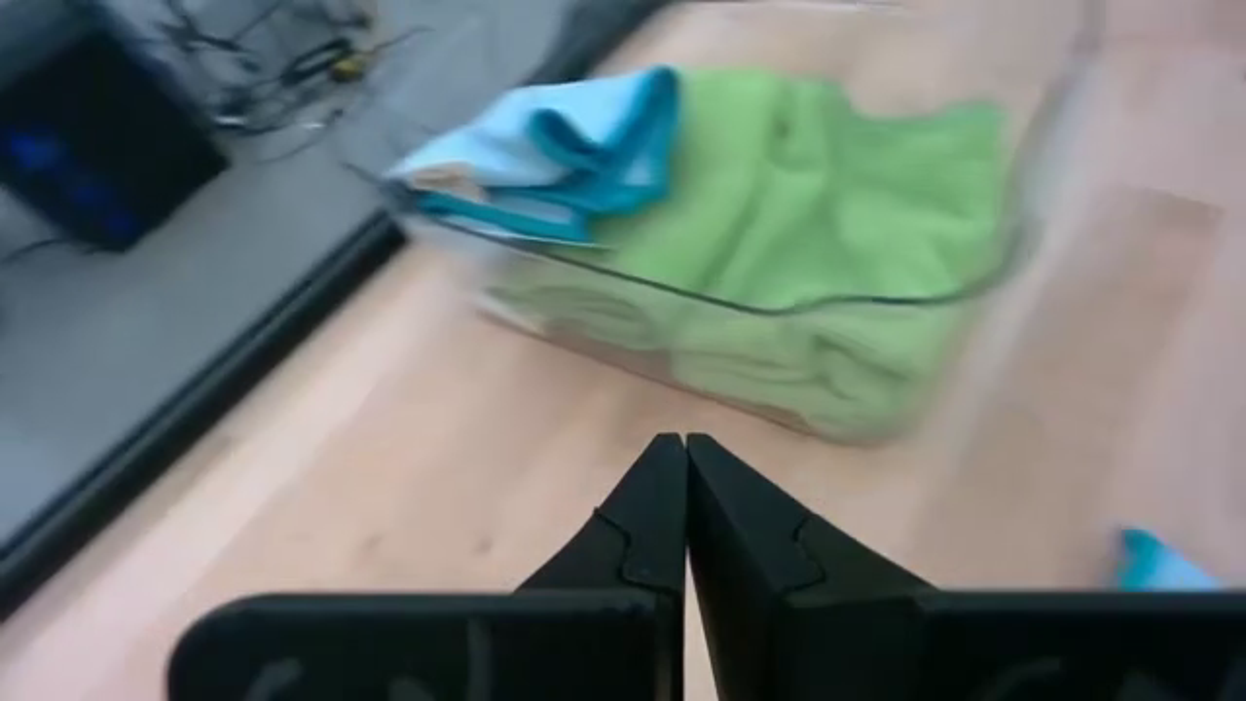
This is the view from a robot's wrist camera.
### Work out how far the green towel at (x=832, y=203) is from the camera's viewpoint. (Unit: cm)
roughly 27.5 cm

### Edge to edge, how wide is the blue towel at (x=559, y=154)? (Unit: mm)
roughly 113 mm

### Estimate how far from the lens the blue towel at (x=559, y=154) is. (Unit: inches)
roughly 9.6 in

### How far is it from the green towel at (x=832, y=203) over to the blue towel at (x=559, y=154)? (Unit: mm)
roughly 121 mm

